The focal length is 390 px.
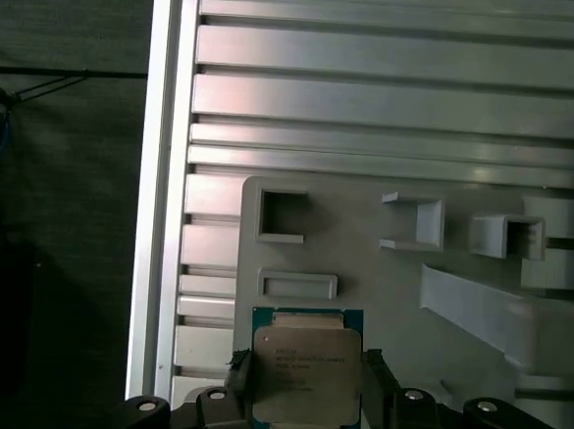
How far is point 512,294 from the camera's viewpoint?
18.0cm

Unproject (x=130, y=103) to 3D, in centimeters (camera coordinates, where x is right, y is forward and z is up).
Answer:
(-46.6, 114.9, 33.3)

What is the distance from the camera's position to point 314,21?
12.09 inches

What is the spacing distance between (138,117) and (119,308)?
566 mm

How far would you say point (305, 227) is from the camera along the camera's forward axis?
0.977ft

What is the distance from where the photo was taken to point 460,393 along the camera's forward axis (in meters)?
0.298

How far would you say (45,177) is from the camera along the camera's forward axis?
1.139 m

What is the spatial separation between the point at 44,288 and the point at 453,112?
3.983 feet

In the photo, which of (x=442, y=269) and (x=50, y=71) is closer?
(x=442, y=269)

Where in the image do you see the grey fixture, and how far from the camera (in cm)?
(412, 295), 29.8 cm

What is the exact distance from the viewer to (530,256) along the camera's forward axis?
0.875 feet

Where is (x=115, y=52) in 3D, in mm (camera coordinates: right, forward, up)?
(-520, 1159, 492)

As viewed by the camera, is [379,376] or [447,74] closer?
[379,376]

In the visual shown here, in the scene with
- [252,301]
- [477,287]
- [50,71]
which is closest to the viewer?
[477,287]

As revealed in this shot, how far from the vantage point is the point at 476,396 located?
29.8 cm

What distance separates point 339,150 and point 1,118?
1.145 meters

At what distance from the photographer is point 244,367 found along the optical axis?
0.452 ft

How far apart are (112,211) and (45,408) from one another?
612 mm
